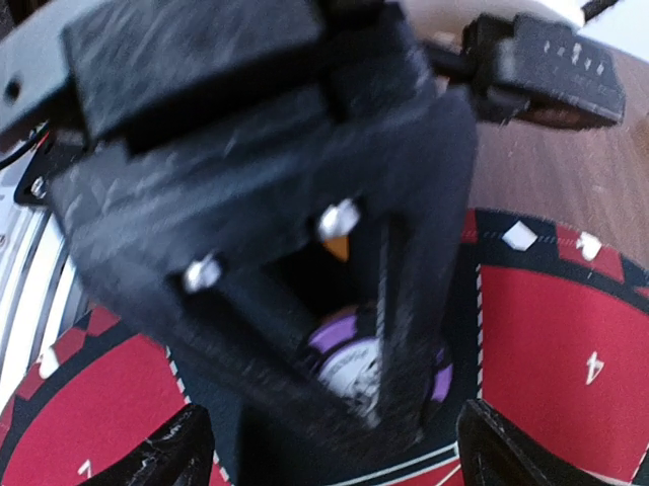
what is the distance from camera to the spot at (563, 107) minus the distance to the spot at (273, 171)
~32 millimetres

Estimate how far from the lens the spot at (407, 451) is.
~105 millimetres

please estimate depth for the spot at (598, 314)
~120 millimetres

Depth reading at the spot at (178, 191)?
~40 millimetres

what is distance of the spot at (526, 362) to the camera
~115 millimetres

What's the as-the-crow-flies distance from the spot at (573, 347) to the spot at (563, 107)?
~100 millimetres

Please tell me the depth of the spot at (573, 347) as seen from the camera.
~115 millimetres

